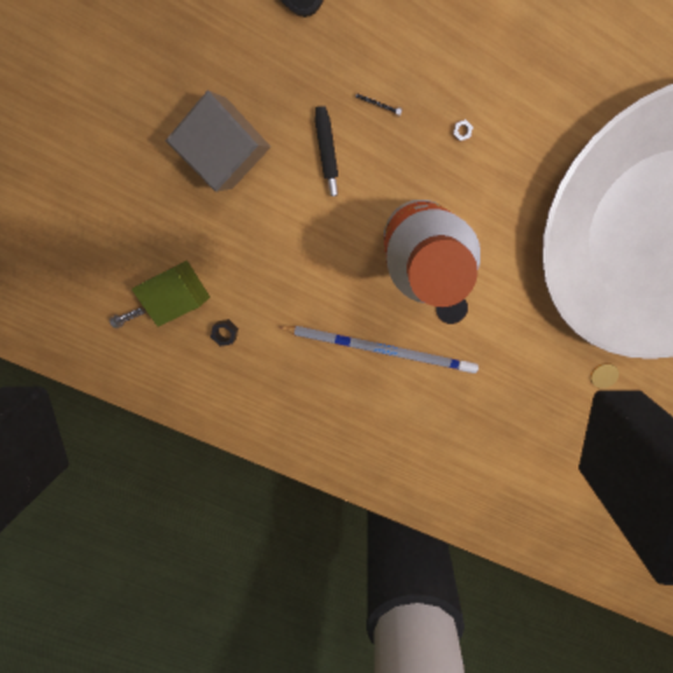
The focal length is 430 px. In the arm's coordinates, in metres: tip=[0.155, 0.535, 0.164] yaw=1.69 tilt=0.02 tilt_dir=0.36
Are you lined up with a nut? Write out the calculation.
Nut: at (468, 128)
Where the gripper would land: (355, 239)
Offset right in the image ≈ 0.067 m
Offset up in the image ≈ 0.064 m
Image right, in the arm's axes = (cos(yaw), sin(yaw)) = (cos(1.69), sin(1.69)) = (-0.119, 0.993)
Image up, in the arm's axes = (-sin(yaw), cos(yaw)) = (-0.993, -0.119)
Move = offset right × image right + offset up × image up = 0.067 × (-0.119, 0.993) + 0.064 × (-0.993, -0.119) = (-0.072, 0.059) m
Target = tip + move = (0.155, 0.535) + (-0.072, 0.059) = (0.083, 0.594) m
Distance to move = √((-0.072)² + 0.059²) = 0.093 m
Lined up (within 0.02 m)? 0.093 ≥ 0.02, so no
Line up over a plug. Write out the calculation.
Plug: at (326, 148)
Where the gripper would land: (355, 239)
Offset right in the image ≈ -0.016 m
Offset up in the image ≈ 0.055 m
Image right, in the arm's axes = (cos(yaw), sin(yaw)) = (cos(1.69), sin(1.69)) = (-0.119, 0.993)
Image up, in the arm's axes = (-sin(yaw), cos(yaw)) = (-0.993, -0.119)
Move = offset right × image right + offset up × image up = -0.016 × (-0.119, 0.993) + 0.055 × (-0.993, -0.119) = (-0.053, -0.022) m
Target = tip + move = (0.155, 0.535) + (-0.053, -0.022) = (0.102, 0.513) m
Distance to move = √((-0.053)² + (-0.022)²) = 0.057 m
Lined up before the move (within 0.02 m)? 0.057 ≥ 0.02, so no
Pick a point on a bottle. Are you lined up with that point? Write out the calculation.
Bottle: at (433, 260)
Where the gripper would land: (355, 239)
Offset right in the image ≈ 0.037 m
Offset up in the image ≈ 0.009 m (measured in the arm's xy plane; from this camera angle, the point appears below the landing spot)
Image right, in the arm's axes = (cos(yaw), sin(yaw)) = (cos(1.69), sin(1.69)) = (-0.119, 0.993)
Image up, in the arm's axes = (-sin(yaw), cos(yaw)) = (-0.993, -0.119)
Move = offset right × image right + offset up × image up = 0.037 × (-0.119, 0.993) + 0.009 × (-0.993, -0.119) = (-0.013, 0.036) m
Target = tip + move = (0.155, 0.535) + (-0.013, 0.036) = (0.142, 0.571) m
Distance to move = √((-0.013)² + 0.036²) = 0.038 m
Lined up (within 0.02 m)? 0.038 ≥ 0.02, so no
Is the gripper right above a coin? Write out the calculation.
Coin: at (453, 312)
Where the gripper would land: (355, 239)
Offset right in the image ≈ 0.067 m
Offset up in the image ≈ -0.049 m
Image right, in the arm's axes = (cos(yaw), sin(yaw)) = (cos(1.69), sin(1.69)) = (-0.119, 0.993)
Image up, in the arm's axes = (-sin(yaw), cos(yaw)) = (-0.993, -0.119)
Move = offset right × image right + offset up × image up = 0.067 × (-0.119, 0.993) + (-0.049) × (-0.993, -0.119) = (0.041, 0.072) m
Target = tip + move = (0.155, 0.535) + (0.041, 0.072) = (0.196, 0.607) m
Distance to move = √(0.041² + 0.072²) = 0.083 m
Lined up (within 0.02 m)? 0.083 ≥ 0.02, so no
